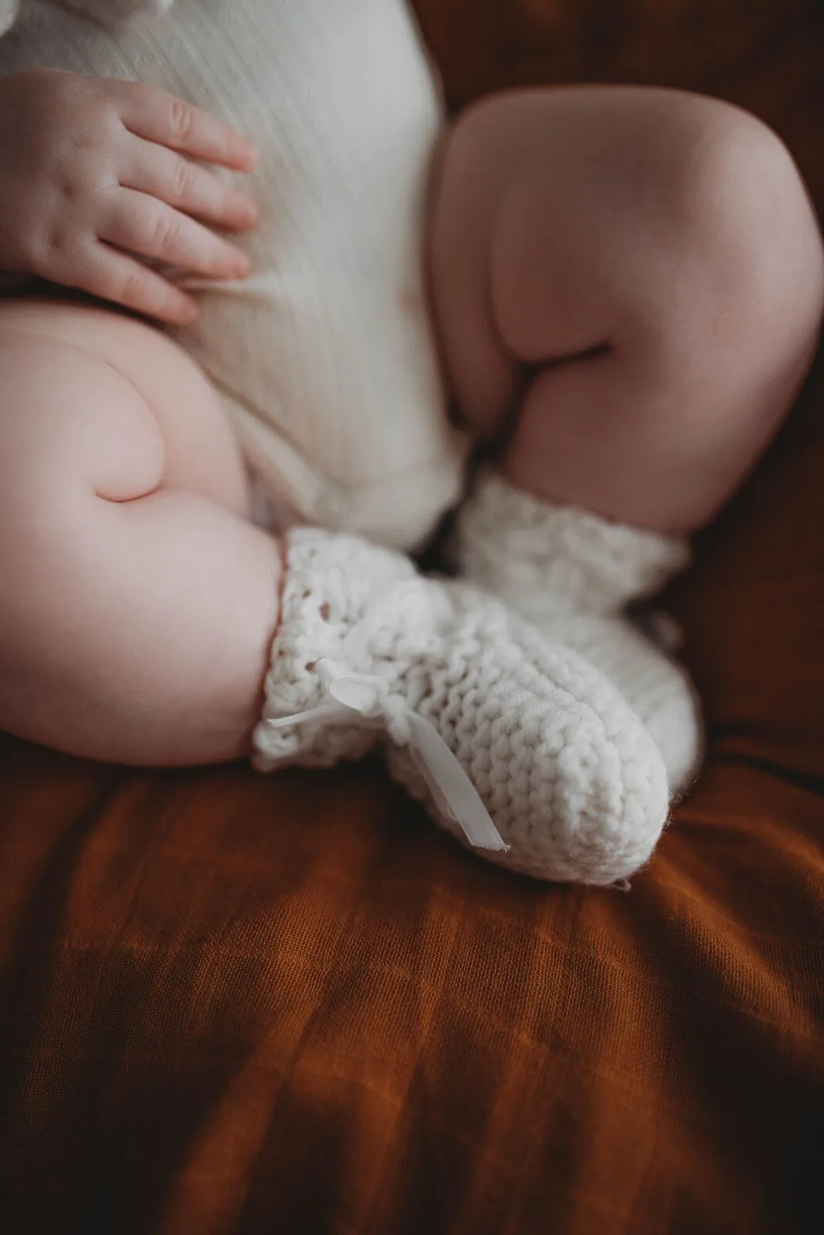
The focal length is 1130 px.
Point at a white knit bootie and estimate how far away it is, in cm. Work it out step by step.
Pixel: (461, 710)
Opposite edges: (283, 599), (657, 837)
Size in the image = √((657 − 283)² + (837 − 599)²) = 443 px
Actual size ≈ 9.3 cm
Depth = focal length × actual size / size in the image = 1130 × 9.3 / 443 = 23.7 cm
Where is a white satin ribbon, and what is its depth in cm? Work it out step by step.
Pixel: (404, 732)
Opposite edges: (315, 666), (508, 846)
Size in the image = √((508 − 315)² + (846 − 666)²) = 264 px
Actual size ≈ 5.5 cm
Depth = focal length × actual size / size in the image = 1130 × 5.5 / 264 = 23.5 cm
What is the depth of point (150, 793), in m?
0.255
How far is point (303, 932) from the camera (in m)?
0.221
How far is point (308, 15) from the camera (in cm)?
25.2
